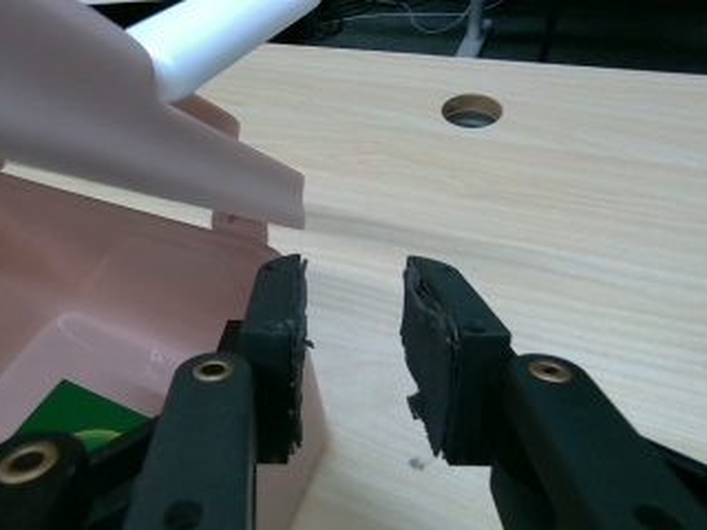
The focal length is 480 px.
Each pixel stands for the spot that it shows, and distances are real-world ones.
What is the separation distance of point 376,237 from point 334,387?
0.112m

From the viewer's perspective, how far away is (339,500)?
230 millimetres

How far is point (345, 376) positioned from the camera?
0.887ft

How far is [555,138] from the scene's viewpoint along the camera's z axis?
1.255 feet

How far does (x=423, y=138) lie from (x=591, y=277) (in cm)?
17.0

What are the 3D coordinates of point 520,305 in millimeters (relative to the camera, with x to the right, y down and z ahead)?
(97, 24, 291)

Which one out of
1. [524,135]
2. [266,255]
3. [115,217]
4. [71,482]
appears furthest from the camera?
[524,135]

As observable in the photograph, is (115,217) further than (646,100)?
No

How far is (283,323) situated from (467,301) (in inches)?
1.25

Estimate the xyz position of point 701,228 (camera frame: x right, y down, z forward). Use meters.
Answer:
(0.216, -0.023, 0.317)

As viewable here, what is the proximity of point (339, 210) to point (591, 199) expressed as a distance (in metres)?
0.172

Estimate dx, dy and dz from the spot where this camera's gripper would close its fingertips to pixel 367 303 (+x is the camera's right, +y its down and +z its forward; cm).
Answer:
(0.9, 1.8, 18.7)

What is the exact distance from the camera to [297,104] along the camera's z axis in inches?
17.45

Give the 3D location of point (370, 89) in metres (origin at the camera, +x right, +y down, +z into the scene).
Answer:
(0.015, -0.164, 0.449)

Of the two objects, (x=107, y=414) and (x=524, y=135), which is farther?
(x=524, y=135)

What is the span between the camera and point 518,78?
438 millimetres

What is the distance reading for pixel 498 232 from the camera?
0.327 m

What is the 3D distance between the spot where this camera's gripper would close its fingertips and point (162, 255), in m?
0.124

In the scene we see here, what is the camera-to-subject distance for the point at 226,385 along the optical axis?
0.067 metres

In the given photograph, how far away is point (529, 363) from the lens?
73 millimetres

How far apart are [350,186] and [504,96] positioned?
16.7 cm

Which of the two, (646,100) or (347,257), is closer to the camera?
(347,257)

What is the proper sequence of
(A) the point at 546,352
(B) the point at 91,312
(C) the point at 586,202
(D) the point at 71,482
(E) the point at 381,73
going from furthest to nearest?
(E) the point at 381,73, (C) the point at 586,202, (B) the point at 91,312, (A) the point at 546,352, (D) the point at 71,482

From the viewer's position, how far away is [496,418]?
0.254 feet

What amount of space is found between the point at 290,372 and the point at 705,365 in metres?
0.267

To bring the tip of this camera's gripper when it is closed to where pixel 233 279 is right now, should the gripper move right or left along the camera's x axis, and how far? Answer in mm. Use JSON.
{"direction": "left", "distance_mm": 48}

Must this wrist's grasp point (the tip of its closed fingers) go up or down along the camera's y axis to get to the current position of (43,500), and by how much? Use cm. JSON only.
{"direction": "down", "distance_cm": 1.9}
